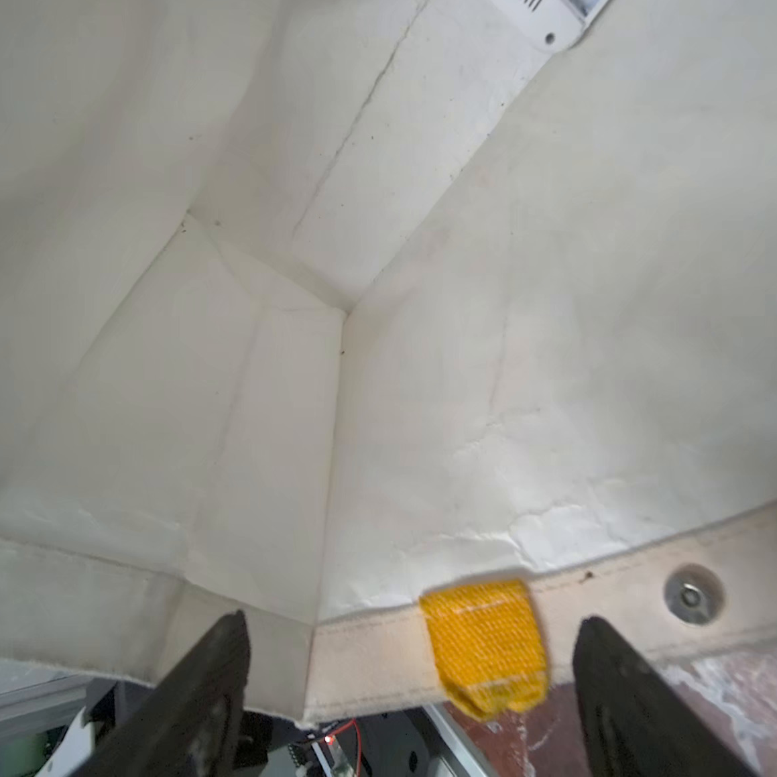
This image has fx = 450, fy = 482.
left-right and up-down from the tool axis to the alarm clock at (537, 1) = right 2 inches, up 5 inches
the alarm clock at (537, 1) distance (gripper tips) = 9 inches
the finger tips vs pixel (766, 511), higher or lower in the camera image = lower
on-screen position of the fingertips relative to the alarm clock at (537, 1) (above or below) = below
